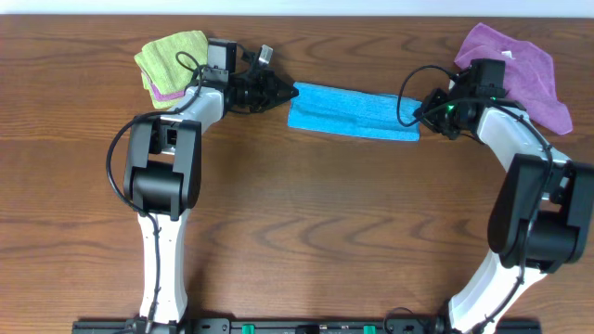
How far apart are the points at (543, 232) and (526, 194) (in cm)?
5.0
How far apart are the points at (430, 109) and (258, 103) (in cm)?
35.2
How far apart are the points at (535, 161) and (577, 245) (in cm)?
10.8
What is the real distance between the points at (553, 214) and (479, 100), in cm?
24.4
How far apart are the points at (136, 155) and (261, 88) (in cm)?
36.8
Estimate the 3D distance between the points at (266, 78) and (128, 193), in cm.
39.7
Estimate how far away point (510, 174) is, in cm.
51.3
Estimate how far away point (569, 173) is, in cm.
51.2
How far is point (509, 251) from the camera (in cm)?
50.6
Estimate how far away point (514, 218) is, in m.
0.495
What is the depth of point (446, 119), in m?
0.817
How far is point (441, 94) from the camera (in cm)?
84.5
